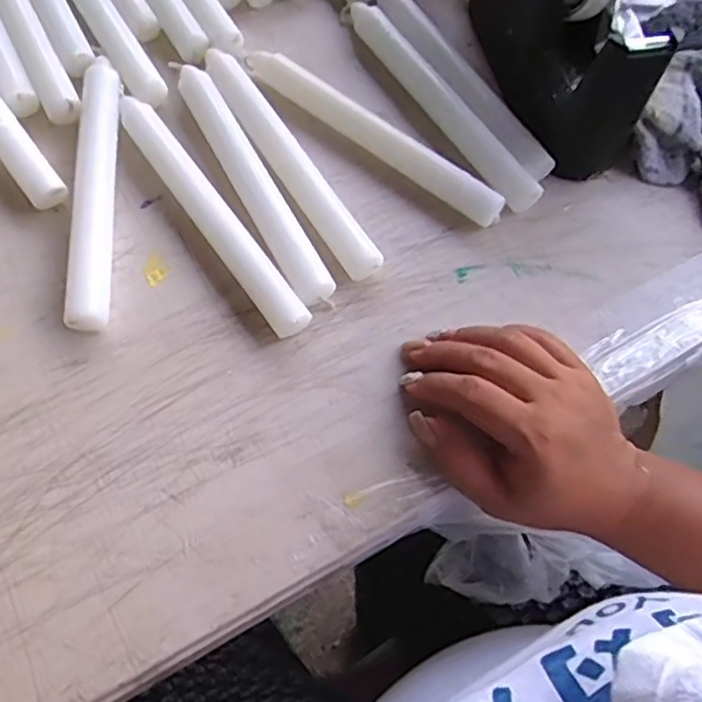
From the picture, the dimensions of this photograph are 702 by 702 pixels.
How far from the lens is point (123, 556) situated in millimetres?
329

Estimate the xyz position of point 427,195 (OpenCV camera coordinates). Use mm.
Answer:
(48, -101, 435)

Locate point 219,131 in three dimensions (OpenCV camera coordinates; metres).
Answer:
(-0.084, -0.141, 0.427)

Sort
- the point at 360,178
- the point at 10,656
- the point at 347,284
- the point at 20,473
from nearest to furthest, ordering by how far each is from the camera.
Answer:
the point at 10,656 < the point at 20,473 < the point at 347,284 < the point at 360,178

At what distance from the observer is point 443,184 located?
42.9cm

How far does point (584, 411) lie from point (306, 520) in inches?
5.94

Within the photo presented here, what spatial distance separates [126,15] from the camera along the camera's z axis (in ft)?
1.500

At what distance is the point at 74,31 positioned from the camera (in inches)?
17.50

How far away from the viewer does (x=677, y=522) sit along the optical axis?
36.4cm

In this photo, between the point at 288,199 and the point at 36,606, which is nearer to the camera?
the point at 36,606

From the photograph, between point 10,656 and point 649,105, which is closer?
point 10,656

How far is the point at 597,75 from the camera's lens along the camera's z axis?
39.5 centimetres

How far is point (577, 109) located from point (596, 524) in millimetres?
248

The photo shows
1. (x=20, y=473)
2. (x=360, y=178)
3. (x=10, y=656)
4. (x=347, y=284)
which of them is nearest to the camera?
(x=10, y=656)

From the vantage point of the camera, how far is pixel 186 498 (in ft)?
1.127

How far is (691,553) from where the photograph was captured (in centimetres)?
36.4

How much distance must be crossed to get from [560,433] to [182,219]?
0.244 metres

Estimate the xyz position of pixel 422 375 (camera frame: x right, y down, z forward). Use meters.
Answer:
(0.038, 0.012, 0.368)

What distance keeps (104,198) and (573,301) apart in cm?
28.7

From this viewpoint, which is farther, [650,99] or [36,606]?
[650,99]

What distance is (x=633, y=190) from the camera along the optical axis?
455 millimetres

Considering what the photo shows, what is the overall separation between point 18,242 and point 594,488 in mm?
344

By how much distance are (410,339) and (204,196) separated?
149 mm
